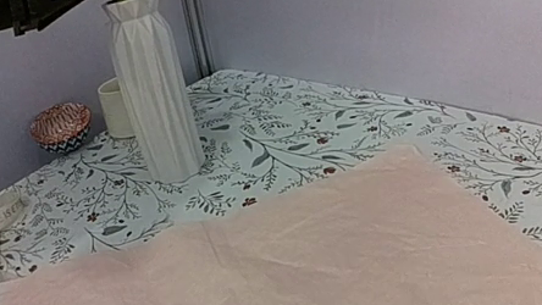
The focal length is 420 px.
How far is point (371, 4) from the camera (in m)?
0.611
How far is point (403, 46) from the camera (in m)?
0.613
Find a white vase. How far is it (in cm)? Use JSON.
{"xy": [147, 61], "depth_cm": 44.5}
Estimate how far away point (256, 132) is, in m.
0.613
